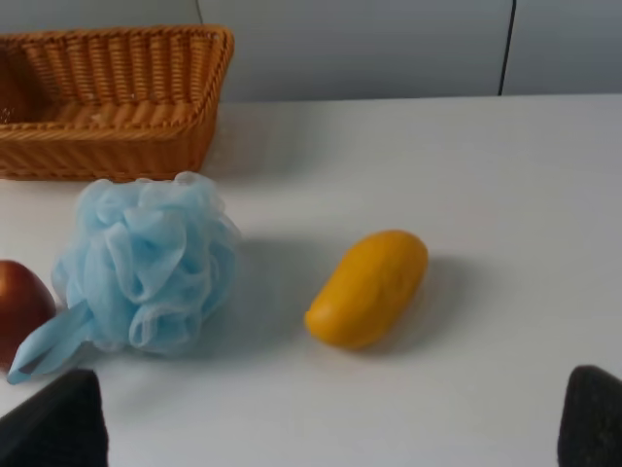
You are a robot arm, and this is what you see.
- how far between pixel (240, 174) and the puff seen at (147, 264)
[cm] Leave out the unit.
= 21.4
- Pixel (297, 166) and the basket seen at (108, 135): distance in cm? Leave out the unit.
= 18.5
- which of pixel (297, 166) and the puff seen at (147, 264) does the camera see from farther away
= pixel (297, 166)
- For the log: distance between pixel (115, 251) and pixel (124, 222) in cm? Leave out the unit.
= 2.7
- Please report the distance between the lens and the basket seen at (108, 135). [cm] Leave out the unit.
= 52.9
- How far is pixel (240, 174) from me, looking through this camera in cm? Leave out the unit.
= 60.3
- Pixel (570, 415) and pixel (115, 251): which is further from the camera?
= pixel (115, 251)
